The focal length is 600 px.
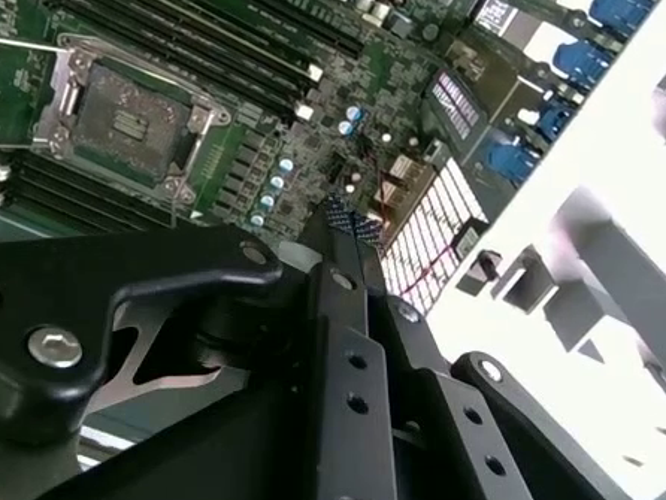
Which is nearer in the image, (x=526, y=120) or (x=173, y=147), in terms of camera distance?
(x=526, y=120)

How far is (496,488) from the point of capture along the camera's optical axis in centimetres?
7.9

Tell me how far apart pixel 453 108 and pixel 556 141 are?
9.2cm

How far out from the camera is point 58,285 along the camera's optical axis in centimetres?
8.0

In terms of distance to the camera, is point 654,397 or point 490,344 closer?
point 490,344

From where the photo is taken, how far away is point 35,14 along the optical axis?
1.027 feet

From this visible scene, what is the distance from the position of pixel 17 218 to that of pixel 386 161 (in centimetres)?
23.6

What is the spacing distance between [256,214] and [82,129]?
0.114m

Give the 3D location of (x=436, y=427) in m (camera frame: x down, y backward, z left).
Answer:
(0.027, -0.092, -0.016)

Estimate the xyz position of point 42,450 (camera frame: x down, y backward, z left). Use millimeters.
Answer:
(24, -68, 35)

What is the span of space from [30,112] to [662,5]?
0.315 m

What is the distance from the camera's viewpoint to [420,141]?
1.150 feet

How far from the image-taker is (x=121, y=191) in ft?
1.186

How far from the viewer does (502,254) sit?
0.220 meters

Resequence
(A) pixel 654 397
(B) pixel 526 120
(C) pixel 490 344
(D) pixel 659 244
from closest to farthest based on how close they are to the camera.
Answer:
(B) pixel 526 120
(D) pixel 659 244
(C) pixel 490 344
(A) pixel 654 397

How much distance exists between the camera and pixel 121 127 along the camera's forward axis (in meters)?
0.343

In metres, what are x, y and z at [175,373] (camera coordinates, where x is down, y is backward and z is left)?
(0.023, -0.109, 0.030)

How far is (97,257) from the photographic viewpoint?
90 millimetres

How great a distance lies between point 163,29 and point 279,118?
78mm

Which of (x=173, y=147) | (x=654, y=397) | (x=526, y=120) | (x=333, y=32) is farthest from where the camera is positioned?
(x=654, y=397)

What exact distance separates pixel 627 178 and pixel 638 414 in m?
0.218

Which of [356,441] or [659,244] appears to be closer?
[356,441]

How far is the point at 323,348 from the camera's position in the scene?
0.091 metres
